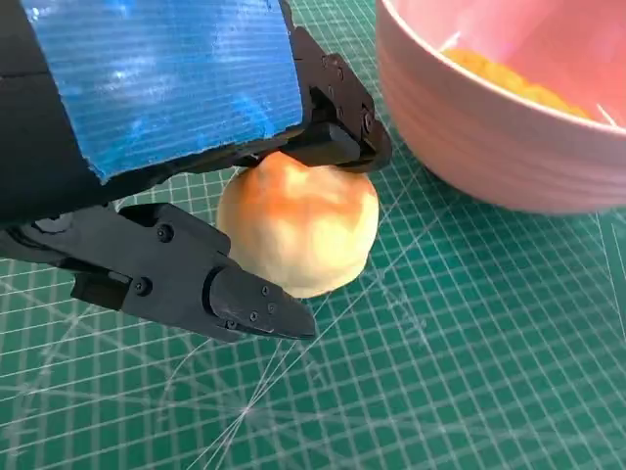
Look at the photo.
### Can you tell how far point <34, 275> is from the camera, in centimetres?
The camera is separated from point <34, 275> by 18.0 cm.

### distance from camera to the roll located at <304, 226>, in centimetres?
From the viewpoint of this photo, the roll located at <304, 226> is 12.9 cm away.

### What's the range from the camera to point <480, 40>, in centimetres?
Looking through the camera, point <480, 40> is about 26.4 cm away.

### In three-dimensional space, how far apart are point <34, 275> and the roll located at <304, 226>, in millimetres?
The segment joining point <34, 275> and the roll located at <304, 226> has a length of 140 mm.

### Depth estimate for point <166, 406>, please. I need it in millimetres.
Seen from the camera, point <166, 406> lies at a depth of 155 mm.

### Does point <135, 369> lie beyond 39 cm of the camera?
No

